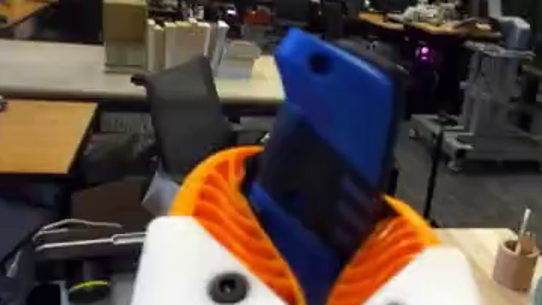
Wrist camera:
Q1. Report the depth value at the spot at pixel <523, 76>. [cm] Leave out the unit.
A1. 451.6

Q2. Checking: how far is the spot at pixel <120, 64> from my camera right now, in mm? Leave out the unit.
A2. 2424

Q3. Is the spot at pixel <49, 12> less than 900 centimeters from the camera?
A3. Yes

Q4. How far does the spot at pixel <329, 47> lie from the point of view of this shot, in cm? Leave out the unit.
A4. 16.4

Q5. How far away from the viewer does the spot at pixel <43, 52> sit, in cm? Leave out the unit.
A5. 255.8

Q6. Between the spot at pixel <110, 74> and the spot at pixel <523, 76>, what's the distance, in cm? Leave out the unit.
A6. 357.2

